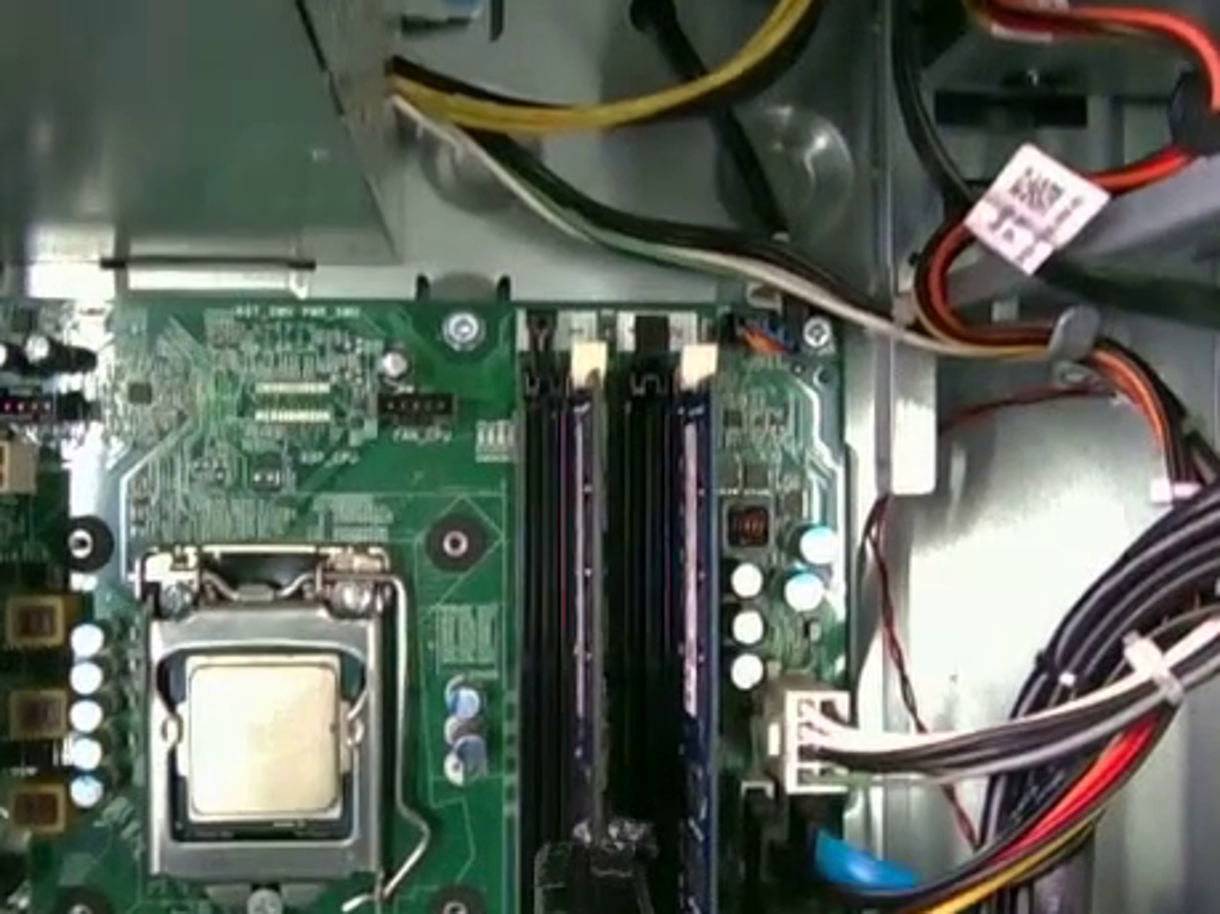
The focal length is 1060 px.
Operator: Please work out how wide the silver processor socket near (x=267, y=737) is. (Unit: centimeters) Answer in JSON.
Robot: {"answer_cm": 5.0}
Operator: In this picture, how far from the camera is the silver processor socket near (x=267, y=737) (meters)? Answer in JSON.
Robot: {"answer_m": 0.205}
